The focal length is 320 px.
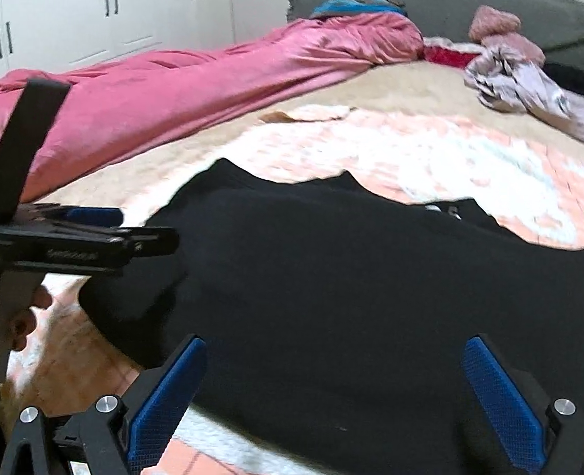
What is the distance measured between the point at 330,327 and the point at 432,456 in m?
0.097

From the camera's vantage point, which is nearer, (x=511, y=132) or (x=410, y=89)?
(x=511, y=132)

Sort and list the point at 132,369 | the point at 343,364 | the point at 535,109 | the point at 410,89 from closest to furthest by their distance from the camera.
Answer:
the point at 343,364 → the point at 132,369 → the point at 535,109 → the point at 410,89

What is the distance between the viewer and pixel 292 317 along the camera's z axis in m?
0.194

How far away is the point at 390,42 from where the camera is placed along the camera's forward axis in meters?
1.191

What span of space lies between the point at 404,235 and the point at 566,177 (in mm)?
340

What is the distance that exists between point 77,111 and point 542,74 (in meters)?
1.264

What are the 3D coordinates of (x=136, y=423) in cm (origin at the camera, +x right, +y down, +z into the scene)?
(-4.1, 4.5, 6.3)

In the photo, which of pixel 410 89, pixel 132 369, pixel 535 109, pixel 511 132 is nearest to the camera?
pixel 132 369

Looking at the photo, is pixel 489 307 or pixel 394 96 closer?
pixel 489 307

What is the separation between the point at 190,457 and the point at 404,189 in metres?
0.324

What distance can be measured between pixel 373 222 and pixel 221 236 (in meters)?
0.130

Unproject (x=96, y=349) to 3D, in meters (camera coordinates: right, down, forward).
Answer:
(-0.156, 0.083, 0.204)

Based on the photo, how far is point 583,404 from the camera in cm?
10.8

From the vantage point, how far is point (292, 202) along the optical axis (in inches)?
11.40

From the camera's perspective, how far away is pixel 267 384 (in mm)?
171

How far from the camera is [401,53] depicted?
1242 mm

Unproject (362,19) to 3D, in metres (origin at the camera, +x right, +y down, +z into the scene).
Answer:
(0.292, -1.018, 1.208)

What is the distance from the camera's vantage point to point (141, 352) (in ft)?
0.615

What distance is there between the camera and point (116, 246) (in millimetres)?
142

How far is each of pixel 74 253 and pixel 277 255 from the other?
14.7 centimetres

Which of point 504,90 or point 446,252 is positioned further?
point 504,90

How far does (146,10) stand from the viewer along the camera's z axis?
1714 mm
